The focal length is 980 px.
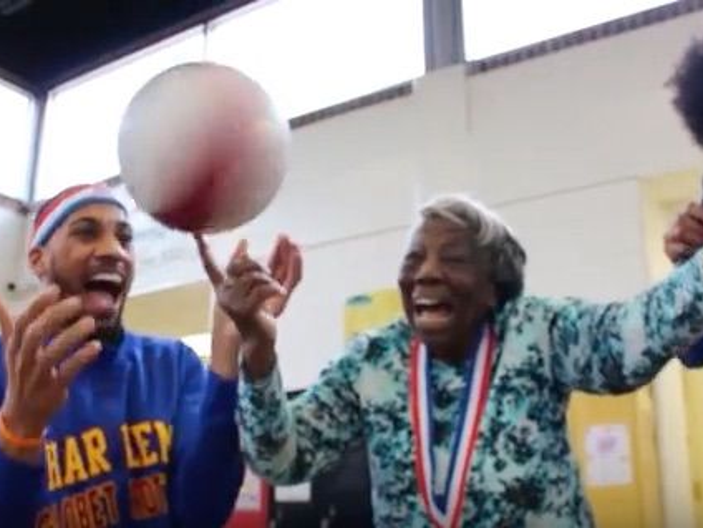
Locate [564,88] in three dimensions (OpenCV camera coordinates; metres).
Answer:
(0.71, -0.58, 3.28)

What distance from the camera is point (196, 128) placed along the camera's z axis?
1186 mm

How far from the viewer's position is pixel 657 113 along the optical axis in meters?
3.01

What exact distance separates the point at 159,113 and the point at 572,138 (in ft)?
7.24

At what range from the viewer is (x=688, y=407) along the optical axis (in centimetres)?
282

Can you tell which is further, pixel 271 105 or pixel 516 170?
pixel 516 170

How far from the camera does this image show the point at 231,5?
4.45 m

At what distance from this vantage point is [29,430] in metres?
1.07

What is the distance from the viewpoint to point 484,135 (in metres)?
3.40

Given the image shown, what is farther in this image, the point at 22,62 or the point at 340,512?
the point at 22,62

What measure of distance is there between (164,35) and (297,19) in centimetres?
84

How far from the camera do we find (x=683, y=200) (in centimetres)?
296

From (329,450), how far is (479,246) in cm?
33

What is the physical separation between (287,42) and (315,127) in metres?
0.52

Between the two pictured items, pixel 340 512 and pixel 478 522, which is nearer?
pixel 478 522

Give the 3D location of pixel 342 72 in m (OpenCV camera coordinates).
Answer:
(-0.04, -0.78, 3.99)

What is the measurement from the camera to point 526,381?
117 centimetres

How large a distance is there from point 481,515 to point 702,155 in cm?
206

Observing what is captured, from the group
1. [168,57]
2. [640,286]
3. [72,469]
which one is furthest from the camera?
[168,57]

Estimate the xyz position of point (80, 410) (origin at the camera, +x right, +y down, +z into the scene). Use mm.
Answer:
(-377, 204, 1378)

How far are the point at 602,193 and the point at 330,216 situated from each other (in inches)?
43.0

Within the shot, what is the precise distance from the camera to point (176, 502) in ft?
4.44

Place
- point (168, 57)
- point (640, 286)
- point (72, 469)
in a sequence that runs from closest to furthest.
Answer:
point (72, 469)
point (640, 286)
point (168, 57)
